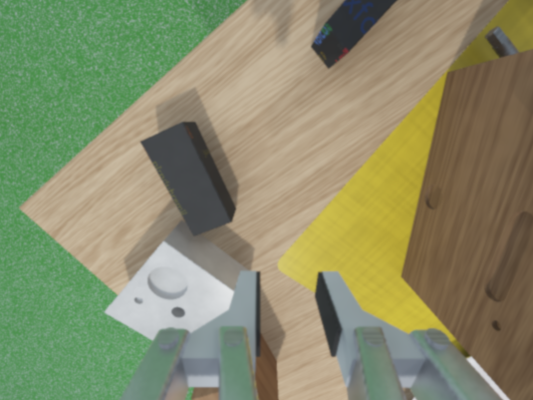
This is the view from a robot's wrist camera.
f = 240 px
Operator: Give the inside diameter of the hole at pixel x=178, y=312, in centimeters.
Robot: 1.3 centimetres
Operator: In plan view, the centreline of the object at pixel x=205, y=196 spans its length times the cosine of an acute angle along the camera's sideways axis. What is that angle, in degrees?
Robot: 68°
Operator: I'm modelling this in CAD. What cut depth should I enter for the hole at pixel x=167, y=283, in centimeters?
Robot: 0.5 centimetres
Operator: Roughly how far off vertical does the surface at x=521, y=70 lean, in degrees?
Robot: 0°
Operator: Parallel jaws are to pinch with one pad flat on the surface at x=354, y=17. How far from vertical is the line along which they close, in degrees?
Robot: 0°
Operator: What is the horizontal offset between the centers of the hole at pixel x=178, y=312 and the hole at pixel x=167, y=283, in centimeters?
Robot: 3.2 centimetres
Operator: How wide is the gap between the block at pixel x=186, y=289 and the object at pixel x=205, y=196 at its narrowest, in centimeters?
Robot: 1.3 centimetres
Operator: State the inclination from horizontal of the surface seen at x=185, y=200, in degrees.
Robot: 0°
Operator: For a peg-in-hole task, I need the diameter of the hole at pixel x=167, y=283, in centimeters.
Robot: 3.4 centimetres
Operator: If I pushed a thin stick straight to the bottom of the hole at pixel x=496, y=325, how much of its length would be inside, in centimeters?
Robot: 0.3 centimetres
